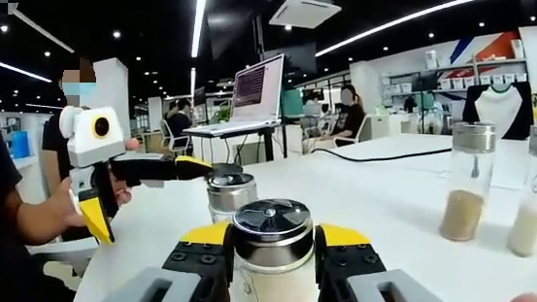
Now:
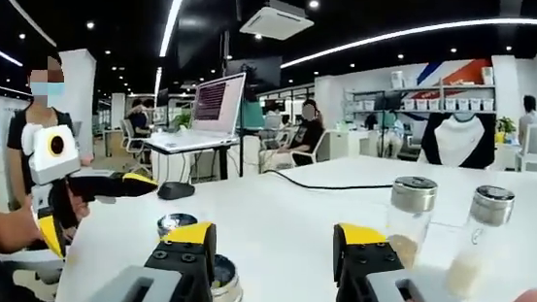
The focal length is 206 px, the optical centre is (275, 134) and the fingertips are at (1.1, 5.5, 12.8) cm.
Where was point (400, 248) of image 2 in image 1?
[462, 204]
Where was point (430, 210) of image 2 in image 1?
[492, 151]
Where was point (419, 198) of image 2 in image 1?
[481, 136]
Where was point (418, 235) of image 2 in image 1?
[481, 186]
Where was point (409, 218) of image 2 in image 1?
[468, 173]
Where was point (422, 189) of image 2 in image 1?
[481, 126]
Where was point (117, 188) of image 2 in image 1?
[166, 172]
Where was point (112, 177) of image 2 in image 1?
[162, 159]
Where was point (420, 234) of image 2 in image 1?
[484, 186]
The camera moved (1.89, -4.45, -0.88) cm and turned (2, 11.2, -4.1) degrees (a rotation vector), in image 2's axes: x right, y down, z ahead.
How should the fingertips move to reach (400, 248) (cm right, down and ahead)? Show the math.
Same point in image 1: (462, 204)
Lens distortion: too large to triangulate
Depth ≈ 16.5 cm
Right of the camera ≈ 13.5 cm
Down from the camera ≈ 12.3 cm
Offset = (right, down, depth) - fingertips = (13.5, 12.3, 16.5) - (1.1, 5.5, 12.8) = (12.4, 6.8, 3.7) cm
Between the fingers? no
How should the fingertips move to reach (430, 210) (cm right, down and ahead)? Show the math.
Same point in image 1: (492, 151)
Lens distortion: too large to triangulate
Depth ≈ 15.4 cm
Right of the camera ≈ 15.9 cm
Down from the camera ≈ 7.8 cm
Offset = (right, down, depth) - fingertips = (15.9, 7.8, 15.4) - (1.1, 5.5, 12.8) = (14.8, 2.3, 2.6) cm
Between the fingers? no
